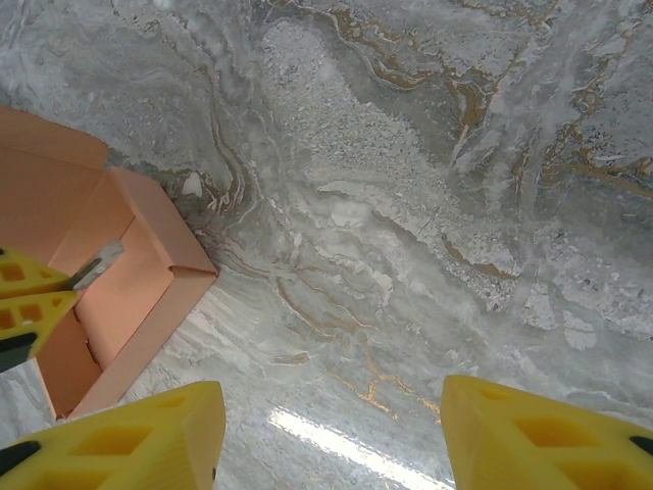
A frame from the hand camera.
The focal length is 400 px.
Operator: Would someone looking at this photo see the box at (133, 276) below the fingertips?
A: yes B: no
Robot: B
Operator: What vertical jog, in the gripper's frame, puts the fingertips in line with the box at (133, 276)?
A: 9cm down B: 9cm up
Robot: A
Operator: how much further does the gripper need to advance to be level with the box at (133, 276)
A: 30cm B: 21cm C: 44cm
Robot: B
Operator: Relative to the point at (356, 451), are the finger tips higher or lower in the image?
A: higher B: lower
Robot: A
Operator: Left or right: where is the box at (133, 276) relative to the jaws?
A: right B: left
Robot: B
